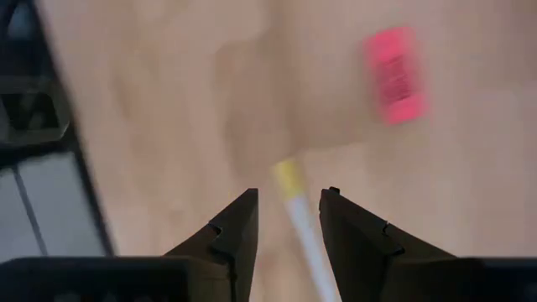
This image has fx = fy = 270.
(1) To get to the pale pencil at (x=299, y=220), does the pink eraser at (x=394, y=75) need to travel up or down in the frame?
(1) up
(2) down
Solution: (2)
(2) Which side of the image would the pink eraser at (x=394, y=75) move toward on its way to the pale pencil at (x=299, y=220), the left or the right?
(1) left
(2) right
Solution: (1)
